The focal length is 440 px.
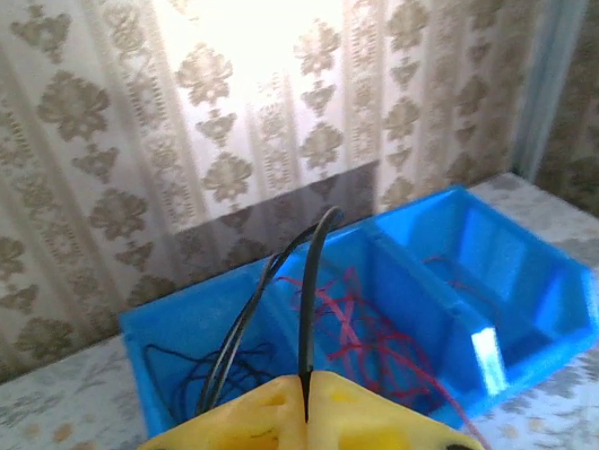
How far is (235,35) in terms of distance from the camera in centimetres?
48.9

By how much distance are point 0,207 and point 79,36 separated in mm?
196

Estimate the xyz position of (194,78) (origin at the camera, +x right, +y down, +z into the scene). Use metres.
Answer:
(-0.116, -0.162, 0.492)

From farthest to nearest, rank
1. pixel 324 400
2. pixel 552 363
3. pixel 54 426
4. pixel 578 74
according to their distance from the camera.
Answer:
pixel 578 74, pixel 54 426, pixel 552 363, pixel 324 400

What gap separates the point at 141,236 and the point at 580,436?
53.5 cm

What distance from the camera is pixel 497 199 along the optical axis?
75.6cm

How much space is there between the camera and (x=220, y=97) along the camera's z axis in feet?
1.70

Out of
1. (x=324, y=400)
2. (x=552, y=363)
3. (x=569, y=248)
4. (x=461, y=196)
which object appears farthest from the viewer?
(x=569, y=248)

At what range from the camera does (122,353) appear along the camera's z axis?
558 millimetres

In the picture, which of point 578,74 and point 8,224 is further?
point 578,74

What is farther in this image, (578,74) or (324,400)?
(578,74)

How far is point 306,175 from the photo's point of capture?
0.64 metres

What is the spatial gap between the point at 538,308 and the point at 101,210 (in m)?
0.53

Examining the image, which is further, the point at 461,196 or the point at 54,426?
the point at 461,196

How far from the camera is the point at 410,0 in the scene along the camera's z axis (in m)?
0.57

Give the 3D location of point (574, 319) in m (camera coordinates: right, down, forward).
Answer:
(0.305, 0.105, 0.480)

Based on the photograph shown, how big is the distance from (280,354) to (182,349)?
0.12 metres

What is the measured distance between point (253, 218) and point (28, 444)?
374mm

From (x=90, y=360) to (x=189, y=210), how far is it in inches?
8.96

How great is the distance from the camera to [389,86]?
62.7 centimetres

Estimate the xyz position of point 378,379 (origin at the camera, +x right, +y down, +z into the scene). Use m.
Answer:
(0.089, 0.176, 0.495)

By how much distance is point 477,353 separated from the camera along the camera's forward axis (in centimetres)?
40.8

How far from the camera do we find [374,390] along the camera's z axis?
0.48 m
